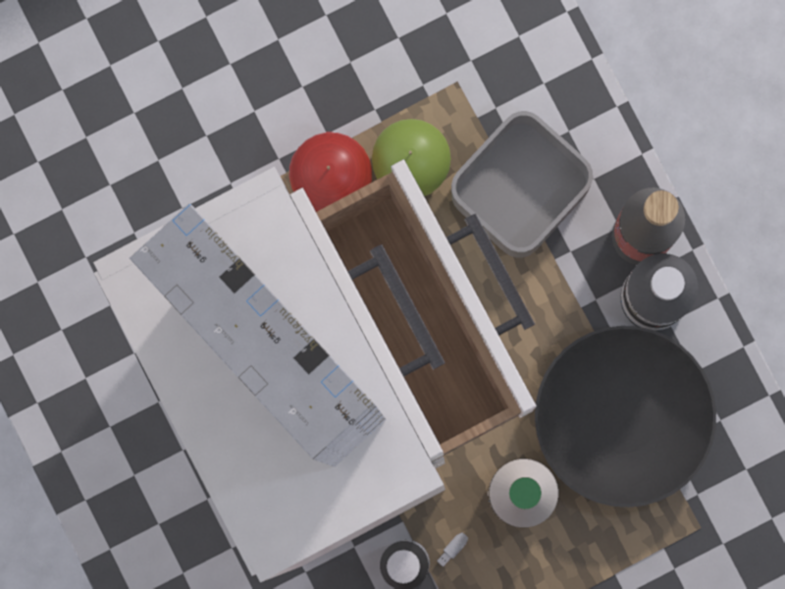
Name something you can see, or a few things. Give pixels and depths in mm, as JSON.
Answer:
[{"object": "bowl", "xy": [625, 416], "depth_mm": 2401}]

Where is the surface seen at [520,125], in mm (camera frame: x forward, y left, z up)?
(2430, -128, 170)

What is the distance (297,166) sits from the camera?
7.776ft

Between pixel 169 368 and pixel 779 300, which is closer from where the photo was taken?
pixel 169 368

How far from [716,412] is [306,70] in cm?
53.5

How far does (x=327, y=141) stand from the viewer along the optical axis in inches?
93.22

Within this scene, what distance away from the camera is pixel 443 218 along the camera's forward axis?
7.961ft

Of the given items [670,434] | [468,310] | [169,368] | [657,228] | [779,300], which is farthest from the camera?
[779,300]

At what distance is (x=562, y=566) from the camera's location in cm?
239.3

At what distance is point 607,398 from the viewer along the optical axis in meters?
2.40

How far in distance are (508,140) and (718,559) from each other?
465mm

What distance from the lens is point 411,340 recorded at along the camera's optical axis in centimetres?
213.8

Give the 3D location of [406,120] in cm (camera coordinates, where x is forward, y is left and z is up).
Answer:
(238.7, -1.4, 17.2)

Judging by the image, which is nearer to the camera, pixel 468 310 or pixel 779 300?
pixel 468 310

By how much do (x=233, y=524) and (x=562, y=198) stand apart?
682 millimetres

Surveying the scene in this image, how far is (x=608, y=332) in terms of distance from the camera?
2371 millimetres

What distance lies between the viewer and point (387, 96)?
244.1 cm

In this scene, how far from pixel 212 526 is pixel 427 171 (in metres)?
0.41
